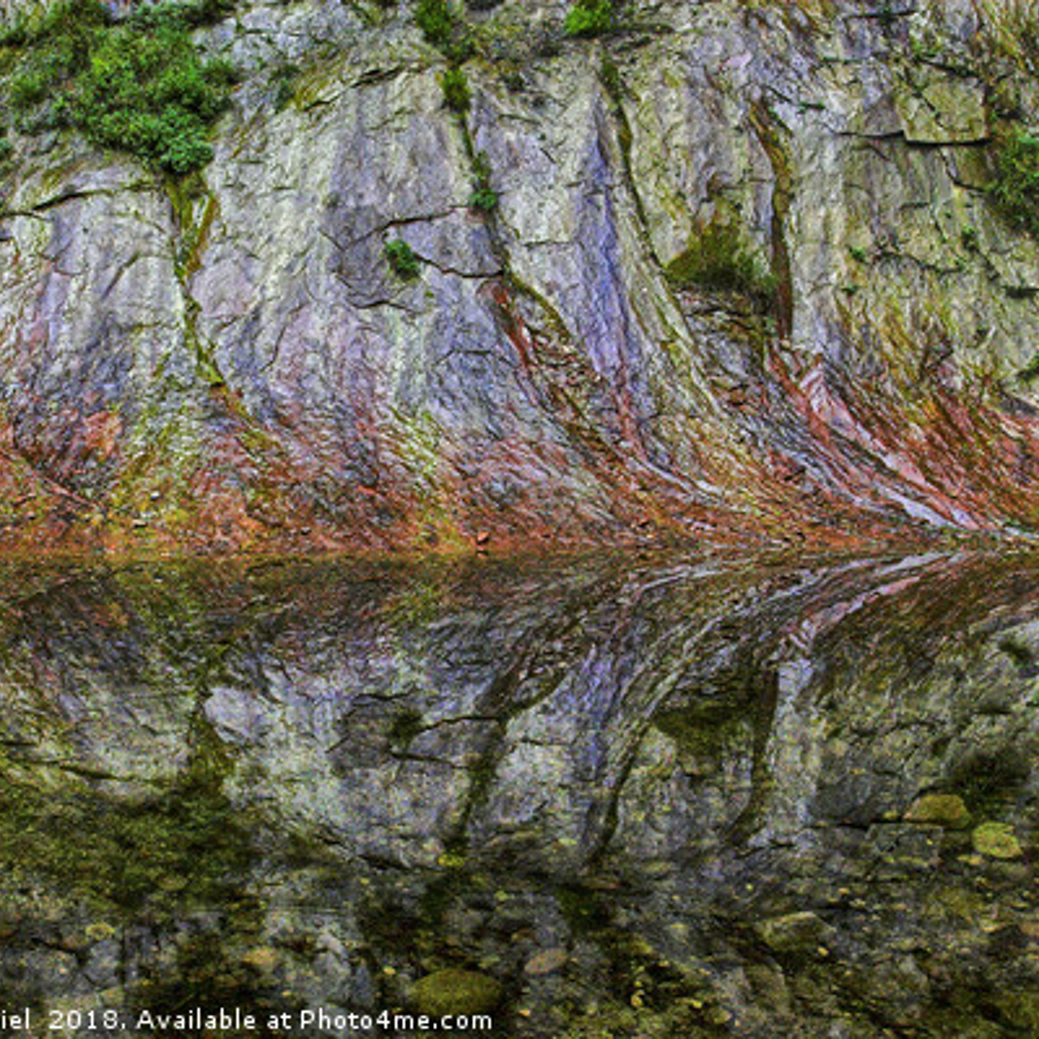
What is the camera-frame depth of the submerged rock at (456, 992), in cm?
352.3
